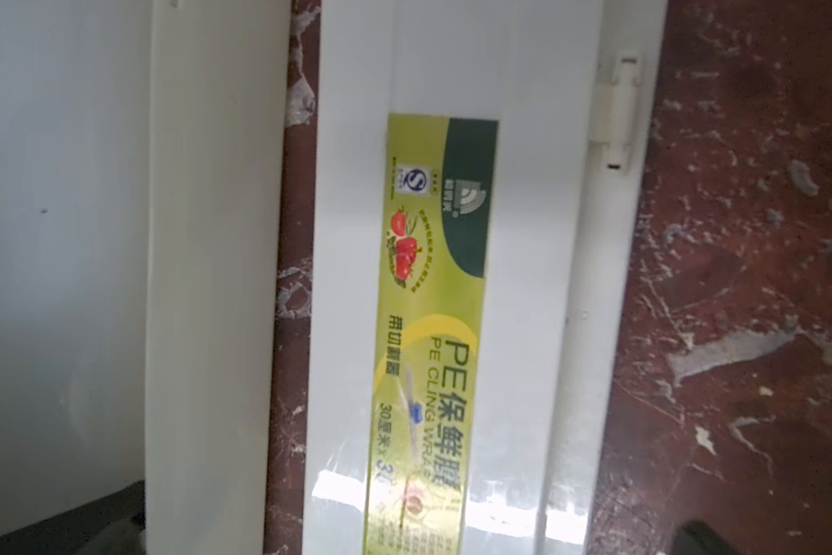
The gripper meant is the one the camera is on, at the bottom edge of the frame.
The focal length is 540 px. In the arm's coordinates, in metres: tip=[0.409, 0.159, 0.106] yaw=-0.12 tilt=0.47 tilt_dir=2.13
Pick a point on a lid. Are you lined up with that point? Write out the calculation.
Lid: at (549, 106)
Going straight down, the gripper lands at: (471, 413)
Gap right in the picture ≈ 0.019 m
Gap up in the picture ≈ 0.079 m
Picture right, in the arm's axes = (cos(yaw), sin(yaw)) = (cos(-0.12), sin(-0.12)) = (0.993, -0.120)
Picture up, in the arm's axes = (-sin(yaw), cos(yaw)) = (0.120, 0.993)
Move = gap right × picture right + gap up × picture up = 0.019 × (0.993, -0.120) + 0.079 × (0.120, 0.993) = (0.028, 0.076) m
Target = tip + move = (0.409, 0.159) + (0.028, 0.076) = (0.437, 0.235) m
Length of the move = √(0.028² + 0.076²) = 0.081 m
Lined up (within 0.02 m)? 0.081 ≥ 0.02, so no
